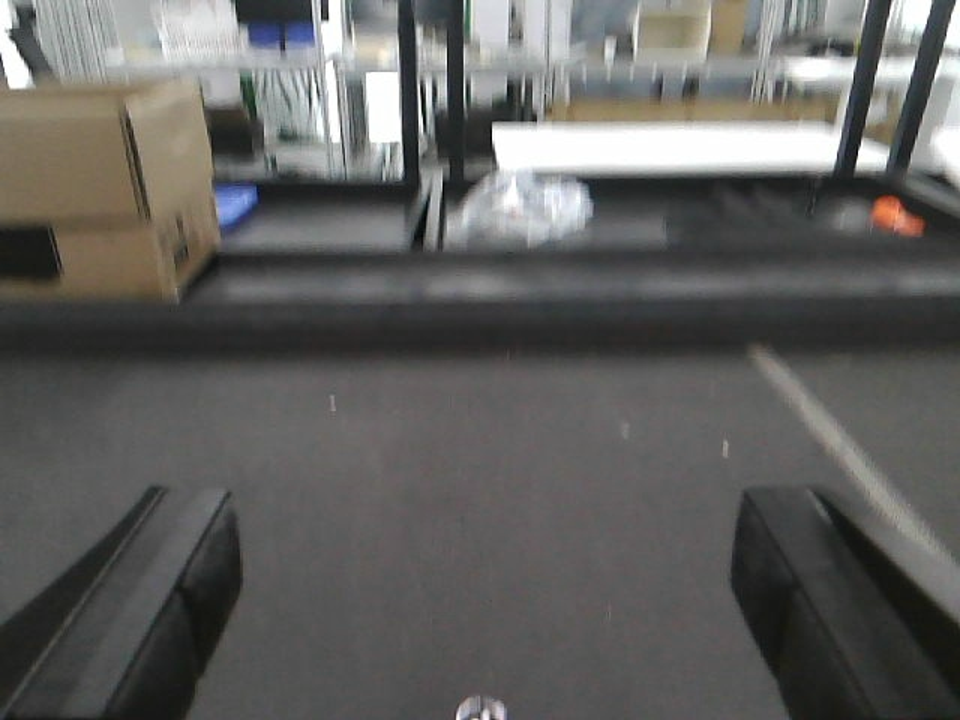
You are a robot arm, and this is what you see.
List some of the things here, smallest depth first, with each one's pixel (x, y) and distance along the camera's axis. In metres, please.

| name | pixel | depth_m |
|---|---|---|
| brown cardboard box | [69, 153] | 0.801 |
| brown cardboard box | [156, 258] | 0.894 |
| clear plastic bag | [509, 210] | 1.520 |

